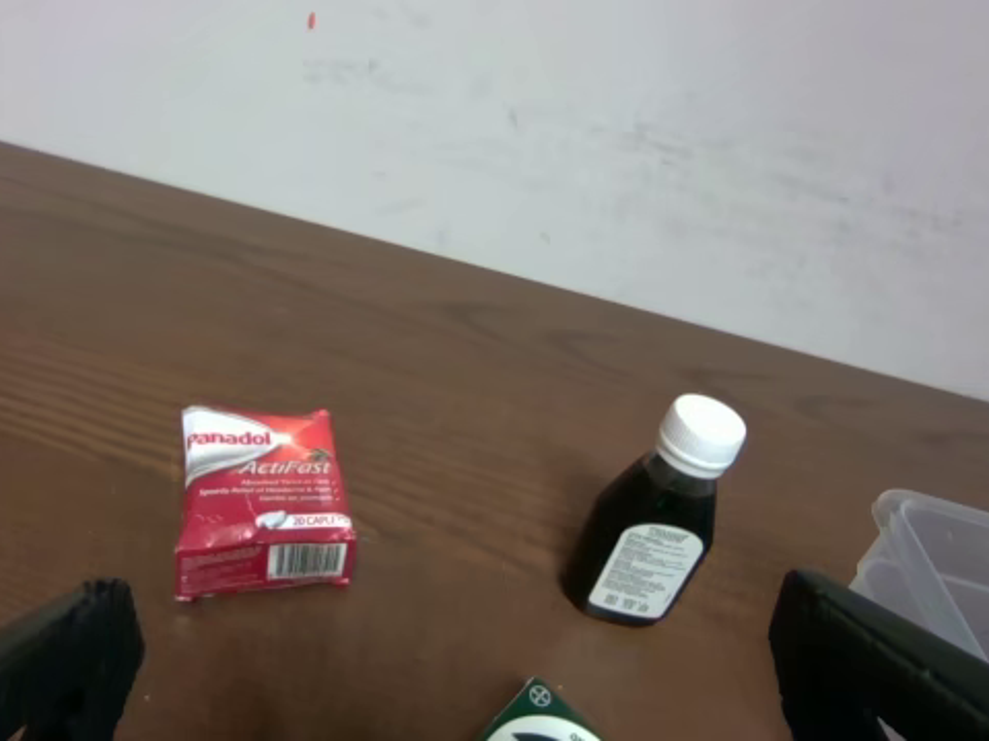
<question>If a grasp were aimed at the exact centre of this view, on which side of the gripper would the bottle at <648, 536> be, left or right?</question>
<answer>Right.</answer>
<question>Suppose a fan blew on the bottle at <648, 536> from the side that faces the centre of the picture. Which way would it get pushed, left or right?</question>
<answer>Right.</answer>
